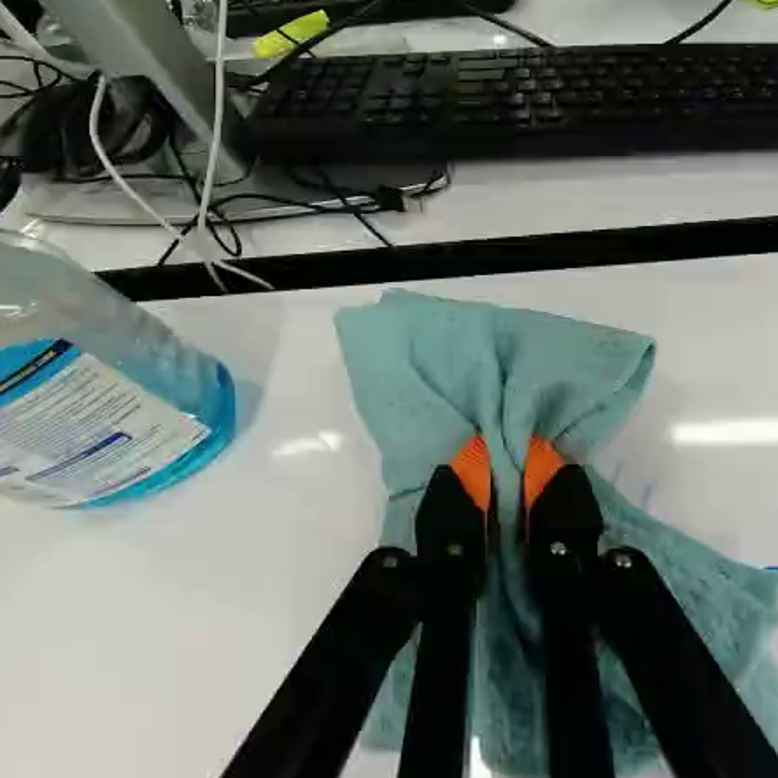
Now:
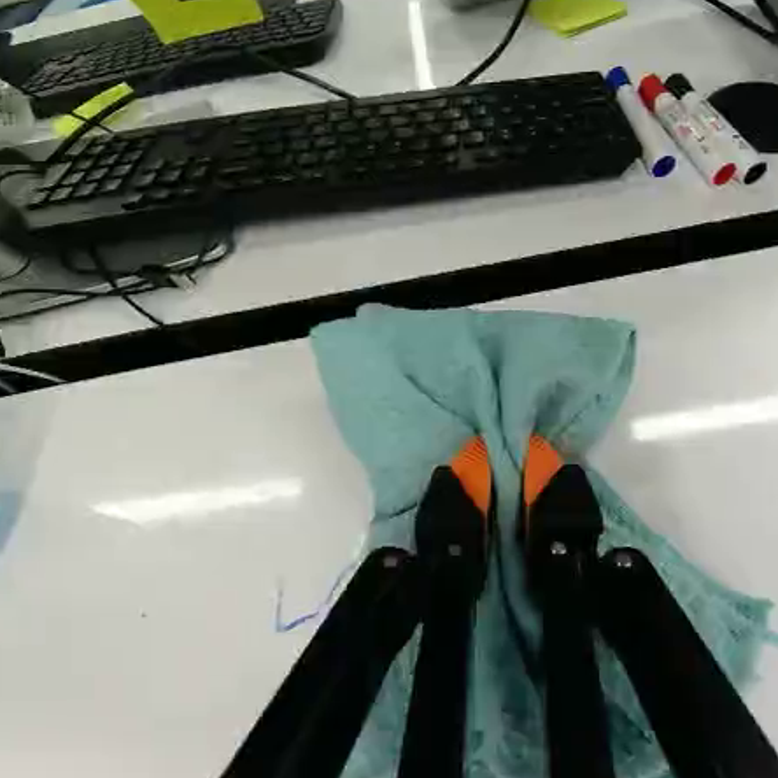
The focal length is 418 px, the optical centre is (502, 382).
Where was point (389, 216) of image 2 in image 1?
[603, 165]
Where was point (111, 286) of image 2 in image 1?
[342, 203]
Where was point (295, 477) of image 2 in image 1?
hidden
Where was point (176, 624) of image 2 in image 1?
hidden
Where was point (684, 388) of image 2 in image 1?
out of view
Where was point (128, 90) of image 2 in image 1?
[326, 17]
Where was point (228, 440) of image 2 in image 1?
hidden
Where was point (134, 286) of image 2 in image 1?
[364, 205]
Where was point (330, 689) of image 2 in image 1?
on the gripper
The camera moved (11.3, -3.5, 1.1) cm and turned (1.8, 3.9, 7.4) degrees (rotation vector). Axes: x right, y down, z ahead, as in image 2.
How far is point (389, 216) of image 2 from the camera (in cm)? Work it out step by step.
Match in image 1: (603, 165)
Lens distortion: small
Corrected for the turn = (603, 165) rotated by (-1.8, -3.9, -7.4) degrees = (545, 175)
Disparity in x = 545 − 389 = 156 px
Pixels from centre = 545 − 502 = 43 px
Depth = (focal length × move right − pixels from centre × move ahead) / disparity = (418 × 11.3 − 43 × 1.1) / 156 = (4723.4 − 47.3) / 156 = 4676.1 / 156 = 30.0 cm
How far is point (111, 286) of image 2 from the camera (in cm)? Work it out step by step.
Match in image 1: (342, 203)
Lens distortion: small
Corrected for the turn = (342, 203) rotated by (-1.8, -3.9, -7.4) degrees = (289, 237)
Disparity in x = 289 − 111 = 178 px
Pixels from centre = 289 − 502 = -213 px
Depth = (focal length × move right − pixels from centre × move ahead) / disparity = (418 × 11.3 − (-213) × 1.1) / 178 = (4723.4 − (-234.3)) / 178 = 4957.7 / 178 = 27.9 cm
